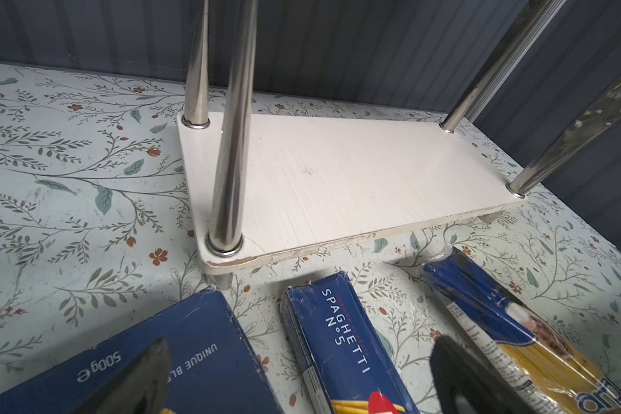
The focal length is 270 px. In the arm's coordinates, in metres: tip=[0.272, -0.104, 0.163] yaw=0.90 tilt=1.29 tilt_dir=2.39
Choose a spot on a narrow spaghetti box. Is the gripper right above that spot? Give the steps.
Narrow spaghetti box: at (362, 400)
Going straight down, the gripper lands at: (262, 406)
Error right in the image ≈ 0.076 m
Error up in the image ≈ 0.012 m
Image right, in the arm's axes = (cos(yaw), sin(yaw)) = (cos(0.90), sin(0.90)) = (0.622, 0.783)
Image up, in the arm's axes = (-sin(yaw), cos(yaw)) = (-0.783, 0.622)
Move = error right × image right + error up × image up = 0.076 × (0.622, 0.783) + 0.012 × (-0.783, 0.622) = (0.038, 0.067) m
Goal = tip + move = (0.272, -0.104) + (0.038, 0.067) = (0.310, -0.037) m
Distance to move = √(0.038² + 0.067²) = 0.077 m
Lined up (within 0.02 m)? 0.077 ≥ 0.02, so no
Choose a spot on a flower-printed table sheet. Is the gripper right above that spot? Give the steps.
Flower-printed table sheet: at (60, 254)
Going straight down, the gripper lands at: (262, 406)
Error right in the image ≈ -0.181 m
Error up in the image ≈ 0.109 m
Image right, in the arm's axes = (cos(yaw), sin(yaw)) = (cos(0.90), sin(0.90)) = (0.622, 0.783)
Image up, in the arm's axes = (-sin(yaw), cos(yaw)) = (-0.783, 0.622)
Move = error right × image right + error up × image up = -0.181 × (0.622, 0.783) + 0.109 × (-0.783, 0.622) = (-0.198, -0.074) m
Goal = tip + move = (0.272, -0.104) + (-0.198, -0.074) = (0.074, -0.178) m
Distance to move = √((-0.198)² + (-0.074)²) = 0.211 m
Lined up (within 0.02 m)? 0.211 ≥ 0.02, so no
